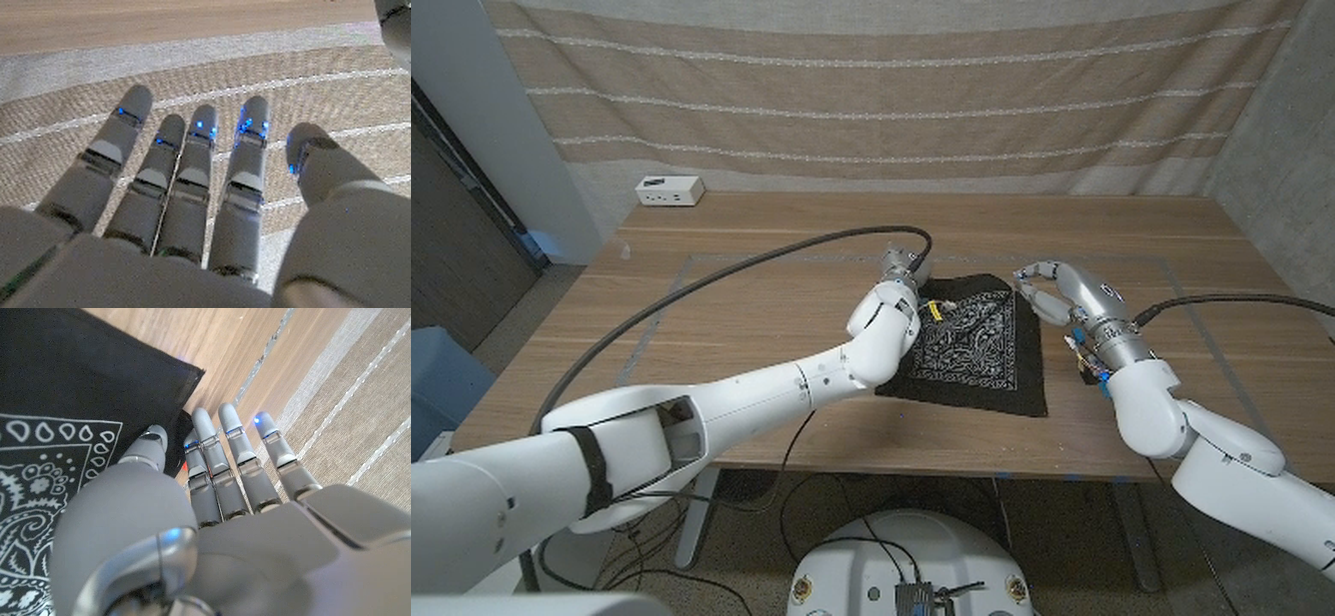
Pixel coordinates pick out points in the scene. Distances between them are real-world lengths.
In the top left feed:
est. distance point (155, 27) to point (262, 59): 0.23 meters
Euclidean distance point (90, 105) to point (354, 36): 0.53 meters
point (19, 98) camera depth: 0.60 meters
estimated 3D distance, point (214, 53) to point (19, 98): 0.34 meters
